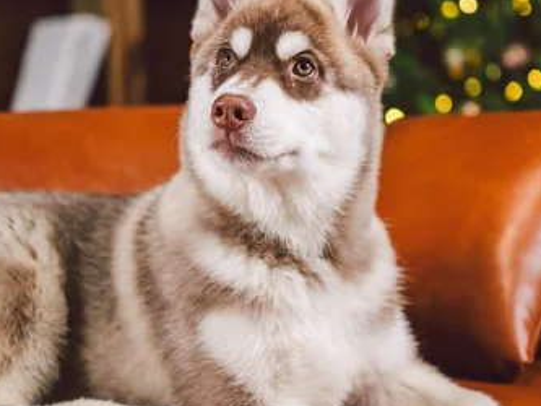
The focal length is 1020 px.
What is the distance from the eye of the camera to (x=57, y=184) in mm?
2226

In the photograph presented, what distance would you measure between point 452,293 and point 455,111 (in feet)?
6.83

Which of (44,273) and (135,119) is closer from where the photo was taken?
(44,273)

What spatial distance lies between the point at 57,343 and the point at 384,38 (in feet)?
2.65

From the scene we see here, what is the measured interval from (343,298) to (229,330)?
0.67ft

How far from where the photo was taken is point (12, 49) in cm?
398

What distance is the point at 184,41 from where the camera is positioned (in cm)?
440

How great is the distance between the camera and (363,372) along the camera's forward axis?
1722 millimetres

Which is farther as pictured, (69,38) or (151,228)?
(69,38)

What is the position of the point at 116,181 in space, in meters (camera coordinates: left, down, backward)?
(0.35, -0.05, -2.28)

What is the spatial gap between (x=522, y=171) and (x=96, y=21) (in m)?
2.00

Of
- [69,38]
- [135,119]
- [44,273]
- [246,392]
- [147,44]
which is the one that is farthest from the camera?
[147,44]

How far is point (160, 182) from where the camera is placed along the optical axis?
230 centimetres

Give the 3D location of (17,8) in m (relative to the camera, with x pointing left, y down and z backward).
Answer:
(1.00, -0.76, -3.97)

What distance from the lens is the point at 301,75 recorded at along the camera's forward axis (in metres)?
1.69

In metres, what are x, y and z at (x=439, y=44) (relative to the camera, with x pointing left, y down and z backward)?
(-0.68, -0.63, -4.06)

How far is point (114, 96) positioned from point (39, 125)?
149 centimetres

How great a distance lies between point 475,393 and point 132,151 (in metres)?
0.98

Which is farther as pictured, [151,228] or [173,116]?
[173,116]

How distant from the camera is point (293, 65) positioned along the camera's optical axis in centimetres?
168

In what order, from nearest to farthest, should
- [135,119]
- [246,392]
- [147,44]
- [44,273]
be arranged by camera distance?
[246,392] → [44,273] → [135,119] → [147,44]

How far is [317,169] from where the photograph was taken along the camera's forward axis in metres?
1.69

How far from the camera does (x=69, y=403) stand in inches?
65.7
